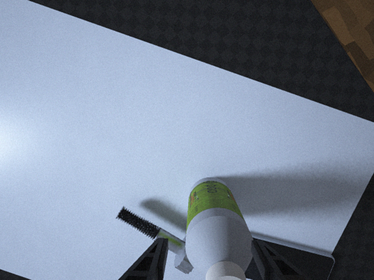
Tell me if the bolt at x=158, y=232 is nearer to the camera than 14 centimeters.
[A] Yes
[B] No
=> [B]
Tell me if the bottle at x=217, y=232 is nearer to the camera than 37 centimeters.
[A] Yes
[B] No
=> [A]
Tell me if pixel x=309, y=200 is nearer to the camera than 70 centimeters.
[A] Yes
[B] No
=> [A]
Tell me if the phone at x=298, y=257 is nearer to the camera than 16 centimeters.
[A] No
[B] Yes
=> [A]
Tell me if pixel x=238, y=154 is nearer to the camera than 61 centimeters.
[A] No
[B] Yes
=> [B]
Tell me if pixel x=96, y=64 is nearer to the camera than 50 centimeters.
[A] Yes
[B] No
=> [A]
